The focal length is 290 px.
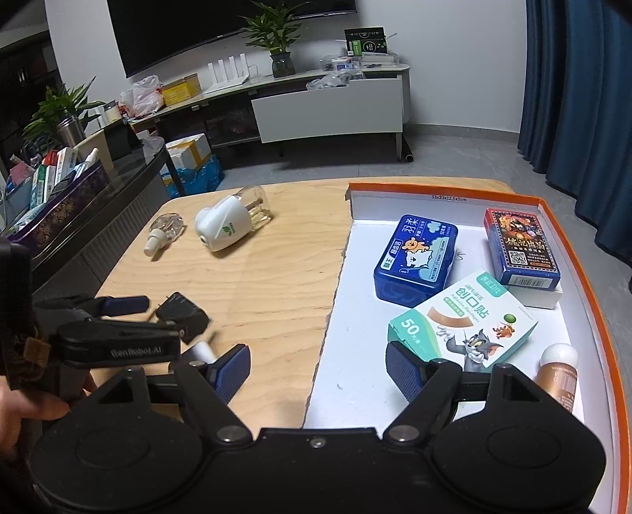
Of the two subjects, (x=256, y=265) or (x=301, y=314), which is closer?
(x=301, y=314)

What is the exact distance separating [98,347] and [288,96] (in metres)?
1.141

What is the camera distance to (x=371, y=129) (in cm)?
106.5

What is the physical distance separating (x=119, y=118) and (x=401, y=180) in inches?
67.07

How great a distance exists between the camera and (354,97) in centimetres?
97.1

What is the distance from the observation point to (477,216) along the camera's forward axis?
284 millimetres

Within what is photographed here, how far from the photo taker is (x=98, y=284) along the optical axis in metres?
0.468

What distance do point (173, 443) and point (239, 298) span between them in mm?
237

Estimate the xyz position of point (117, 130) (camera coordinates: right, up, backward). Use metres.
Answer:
(-0.531, 0.390, -0.572)

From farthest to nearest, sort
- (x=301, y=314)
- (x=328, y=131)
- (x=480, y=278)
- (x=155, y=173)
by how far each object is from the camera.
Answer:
1. (x=328, y=131)
2. (x=155, y=173)
3. (x=301, y=314)
4. (x=480, y=278)

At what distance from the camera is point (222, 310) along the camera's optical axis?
0.271 metres

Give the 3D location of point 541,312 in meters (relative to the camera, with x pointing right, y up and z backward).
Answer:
(0.199, -0.031, -0.206)

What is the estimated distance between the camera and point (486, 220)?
250 mm

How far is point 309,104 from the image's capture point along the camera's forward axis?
1.015m

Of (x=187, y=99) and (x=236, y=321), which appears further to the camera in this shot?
(x=187, y=99)

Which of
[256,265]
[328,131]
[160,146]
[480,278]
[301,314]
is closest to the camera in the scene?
[480,278]

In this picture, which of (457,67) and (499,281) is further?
(457,67)

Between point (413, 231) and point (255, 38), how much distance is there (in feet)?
4.825

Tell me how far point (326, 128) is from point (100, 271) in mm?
972

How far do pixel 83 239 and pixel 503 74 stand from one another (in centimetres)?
183.3

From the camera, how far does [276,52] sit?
103.4 cm

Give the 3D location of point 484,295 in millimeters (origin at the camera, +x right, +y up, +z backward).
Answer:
(124, -13, -195)

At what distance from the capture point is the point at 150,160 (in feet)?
1.708
